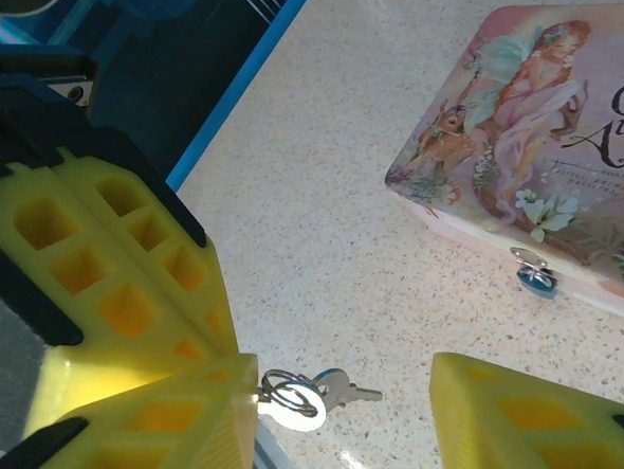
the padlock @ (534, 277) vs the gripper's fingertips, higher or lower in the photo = higher
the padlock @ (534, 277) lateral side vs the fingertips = right
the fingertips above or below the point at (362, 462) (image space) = above
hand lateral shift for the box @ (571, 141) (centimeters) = 13.9 right
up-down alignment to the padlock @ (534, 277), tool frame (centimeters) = 7.8 down
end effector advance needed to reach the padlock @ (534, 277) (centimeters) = 15.2
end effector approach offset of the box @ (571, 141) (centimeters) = 17.9
